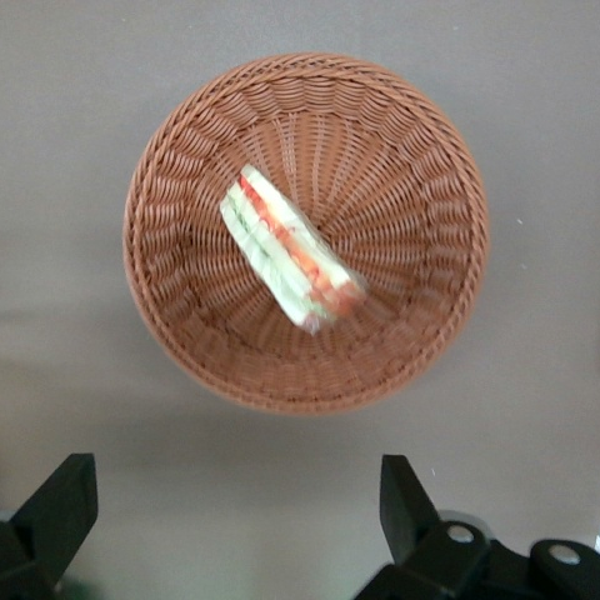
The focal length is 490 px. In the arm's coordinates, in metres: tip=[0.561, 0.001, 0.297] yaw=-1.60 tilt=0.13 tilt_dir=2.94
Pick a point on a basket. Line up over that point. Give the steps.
Basket: at (348, 140)
Where the gripper would land: (270, 268)
Offset right in the image ~ 0.068 m
Offset up in the image ~ 0.112 m
Image right, in the arm's axes = (cos(yaw), sin(yaw)) = (cos(-1.60), sin(-1.60)) = (-0.029, -1.000)
Image up, in the arm's axes = (-sin(yaw), cos(yaw)) = (1.000, -0.029)
Move = offset right * image right + offset up * image up = 0.068 * (-0.029, -1.000) + 0.112 * (1.000, -0.029) = (0.110, -0.071) m
Goal = tip + move = (0.561, 0.001) + (0.110, -0.071) = (0.671, -0.070) m
Distance to move = sqrt(0.110**2 + (-0.071)**2) = 0.131 m
Lined up before the move (within 0.02 m)? 0.131 >= 0.02, so no
